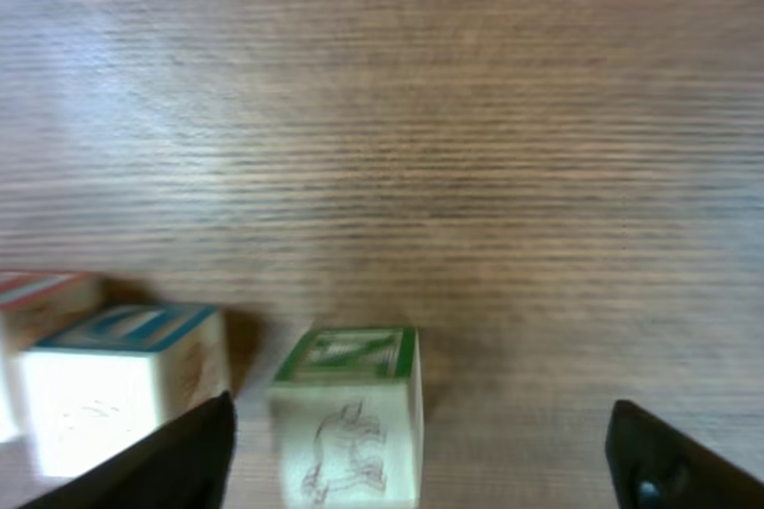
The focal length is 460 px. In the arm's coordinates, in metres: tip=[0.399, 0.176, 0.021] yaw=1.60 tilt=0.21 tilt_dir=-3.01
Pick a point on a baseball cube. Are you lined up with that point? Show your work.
Baseball cube: at (125, 369)
Going straight down, the gripper lands at: (420, 421)
Offset right in the image ≈ -0.060 m
Offset up in the image ≈ 0.011 m
Image right, in the arm's axes = (cos(yaw), sin(yaw)) = (cos(1.60), sin(1.60)) = (-0.029, 1.000)
Image up, in the arm's axes = (-sin(yaw), cos(yaw)) = (-1.000, -0.029)
Move = offset right × image right + offset up × image up = -0.060 × (-0.029, 1.000) + 0.011 × (-1.000, -0.029) = (-0.009, -0.060) m
Goal = tip + move = (0.399, 0.176) + (-0.009, -0.060) = (0.390, 0.116) m
Distance to move = √((-0.009)² + (-0.060)²) = 0.061 m
Lined up (within 0.02 m)? 0.061 ≥ 0.02, so no
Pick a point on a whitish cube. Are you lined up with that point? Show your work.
Whitish cube: at (27, 303)
Going straight down, the gripper lands at: (420, 421)
Offset right in the image ≈ -0.086 m
Offset up in the image ≈ 0.022 m
Image right, in the arm's axes = (cos(yaw), sin(yaw)) = (cos(1.60), sin(1.60)) = (-0.029, 1.000)
Image up, in the arm's axes = (-sin(yaw), cos(yaw)) = (-1.000, -0.029)
Move = offset right × image right + offset up × image up = -0.086 × (-0.029, 1.000) + 0.022 × (-1.000, -0.029) = (-0.020, -0.087) m
Goal = tip + move = (0.399, 0.176) + (-0.020, -0.087) = (0.379, 0.089) m
Distance to move = √((-0.020)² + (-0.087)²) = 0.089 m
Lined up (within 0.02 m)? 0.089 ≥ 0.02, so no
